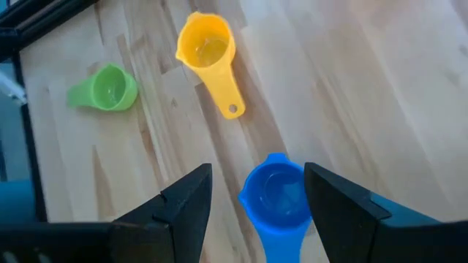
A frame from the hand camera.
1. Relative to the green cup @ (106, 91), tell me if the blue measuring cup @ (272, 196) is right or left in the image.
right
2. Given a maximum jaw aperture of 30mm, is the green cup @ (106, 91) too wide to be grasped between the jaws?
yes
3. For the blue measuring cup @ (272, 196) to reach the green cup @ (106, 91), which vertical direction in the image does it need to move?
up
